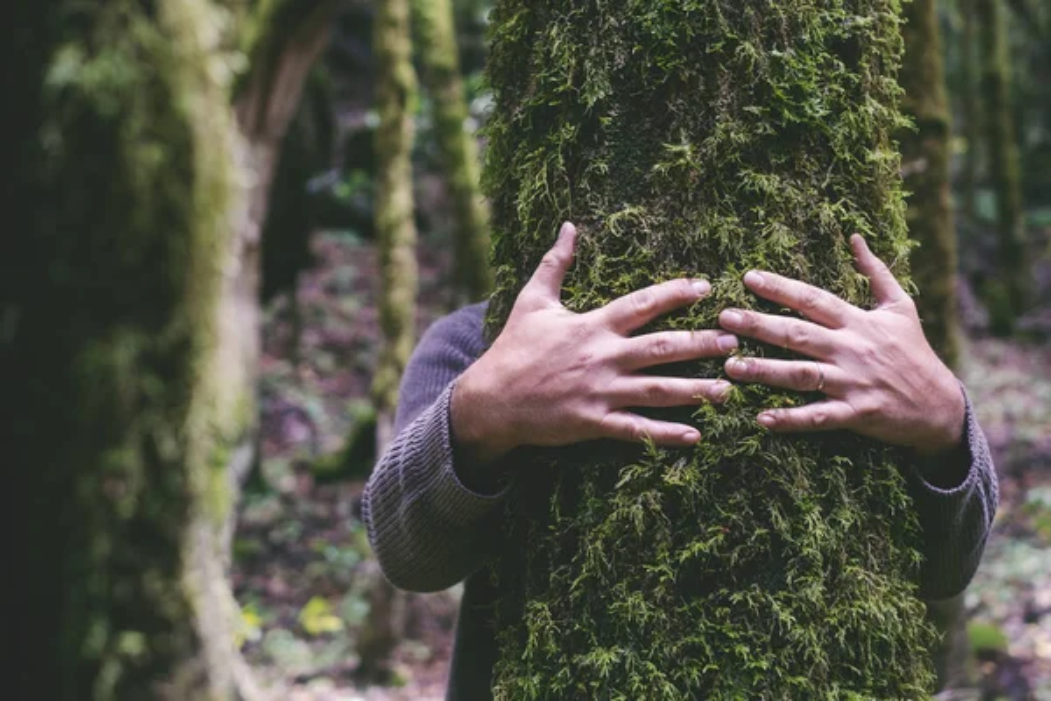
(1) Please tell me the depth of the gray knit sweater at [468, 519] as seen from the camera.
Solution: 0.790 metres
